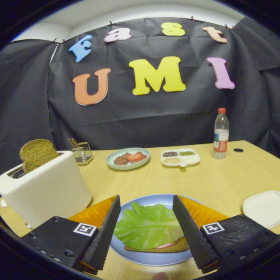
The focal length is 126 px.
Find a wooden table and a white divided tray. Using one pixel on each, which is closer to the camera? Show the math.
Wooden table: pixel (208, 179), depth ≈ 35.9 cm
White divided tray: pixel (180, 157), depth ≈ 53.0 cm
Compare the depths: 35.9 < 53.0
Closer: wooden table
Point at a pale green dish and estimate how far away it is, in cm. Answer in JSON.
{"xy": [127, 158], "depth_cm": 56.8}
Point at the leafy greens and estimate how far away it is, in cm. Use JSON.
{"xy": [146, 227], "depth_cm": 18.8}
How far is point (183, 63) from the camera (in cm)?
68.2
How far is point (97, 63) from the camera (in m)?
0.708
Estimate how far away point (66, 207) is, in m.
0.180
